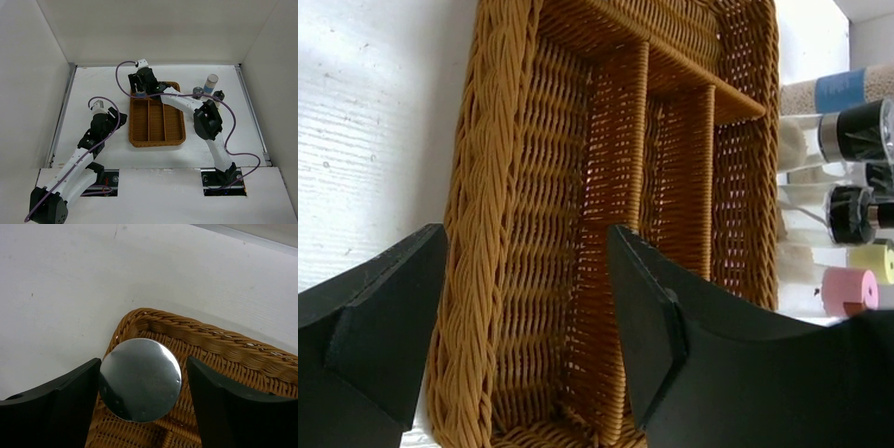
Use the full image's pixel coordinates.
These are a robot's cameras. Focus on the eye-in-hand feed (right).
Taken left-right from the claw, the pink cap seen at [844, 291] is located 28 centimetres right.
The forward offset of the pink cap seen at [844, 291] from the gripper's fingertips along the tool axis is 11 centimetres.
